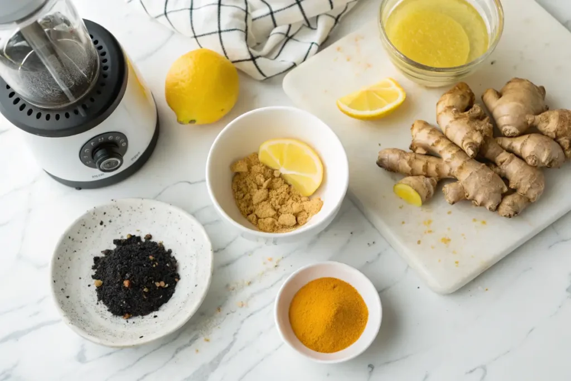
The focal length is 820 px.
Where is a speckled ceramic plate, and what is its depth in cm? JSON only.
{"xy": [100, 240], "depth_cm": 80.1}
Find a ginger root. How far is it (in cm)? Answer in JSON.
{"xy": [492, 149], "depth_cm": 79.6}
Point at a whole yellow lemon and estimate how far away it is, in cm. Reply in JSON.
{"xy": [201, 87], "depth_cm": 79.9}
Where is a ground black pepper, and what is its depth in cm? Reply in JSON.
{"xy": [135, 276], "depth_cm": 77.6}
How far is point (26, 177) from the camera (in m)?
0.842
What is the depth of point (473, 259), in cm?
78.0
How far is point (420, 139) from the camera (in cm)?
80.5
